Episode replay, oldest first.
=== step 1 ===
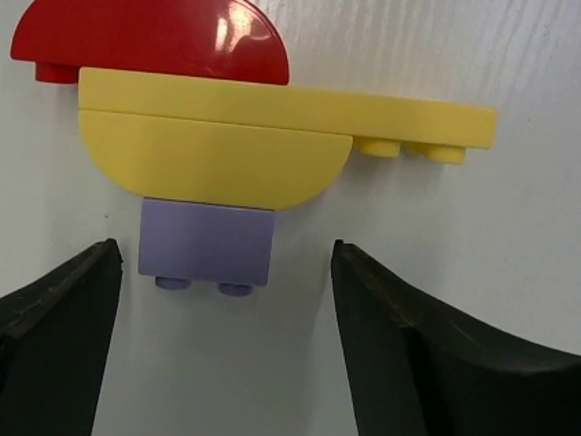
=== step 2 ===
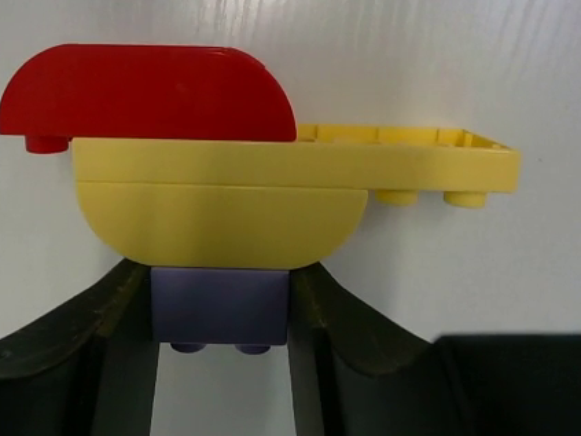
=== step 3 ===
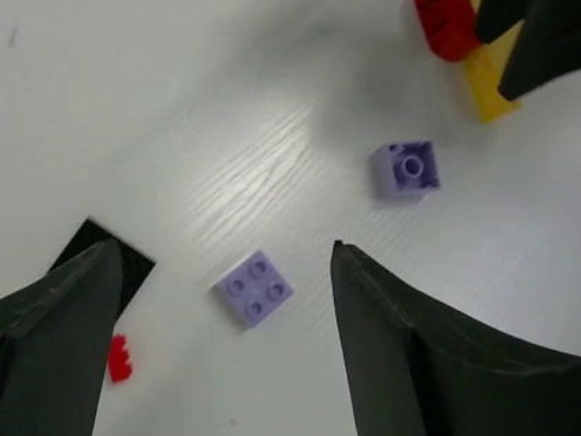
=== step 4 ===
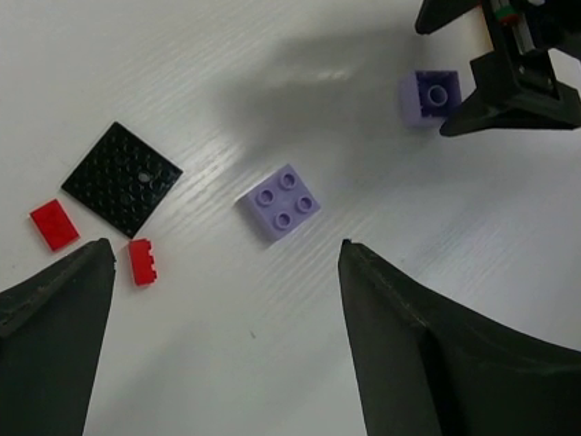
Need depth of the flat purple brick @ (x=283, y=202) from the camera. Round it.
approximately 30 centimetres
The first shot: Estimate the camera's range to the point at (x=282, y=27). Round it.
approximately 14 centimetres
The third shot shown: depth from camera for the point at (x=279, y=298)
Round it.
approximately 30 centimetres
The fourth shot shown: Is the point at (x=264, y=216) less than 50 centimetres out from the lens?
yes
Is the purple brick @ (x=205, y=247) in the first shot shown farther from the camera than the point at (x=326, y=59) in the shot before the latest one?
no
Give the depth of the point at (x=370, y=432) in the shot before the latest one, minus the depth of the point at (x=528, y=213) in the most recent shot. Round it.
-26 centimetres
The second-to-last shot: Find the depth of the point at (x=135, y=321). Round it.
approximately 30 centimetres
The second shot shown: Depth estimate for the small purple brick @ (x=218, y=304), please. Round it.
approximately 12 centimetres
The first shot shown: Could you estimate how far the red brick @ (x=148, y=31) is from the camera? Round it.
approximately 12 centimetres
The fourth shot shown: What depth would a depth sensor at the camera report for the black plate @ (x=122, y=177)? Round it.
approximately 29 centimetres
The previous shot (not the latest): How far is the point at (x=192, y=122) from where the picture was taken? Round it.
approximately 32 centimetres
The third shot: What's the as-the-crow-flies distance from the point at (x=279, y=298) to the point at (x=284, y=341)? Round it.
approximately 3 centimetres
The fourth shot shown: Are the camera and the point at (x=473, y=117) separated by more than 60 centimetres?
no
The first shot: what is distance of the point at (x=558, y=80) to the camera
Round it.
approximately 15 centimetres
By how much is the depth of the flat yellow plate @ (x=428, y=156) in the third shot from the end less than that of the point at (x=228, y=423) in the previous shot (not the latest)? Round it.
19 centimetres
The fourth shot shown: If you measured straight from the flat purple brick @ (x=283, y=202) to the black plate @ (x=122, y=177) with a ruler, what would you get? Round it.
approximately 9 centimetres
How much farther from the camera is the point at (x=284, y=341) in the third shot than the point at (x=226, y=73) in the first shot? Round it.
20 centimetres
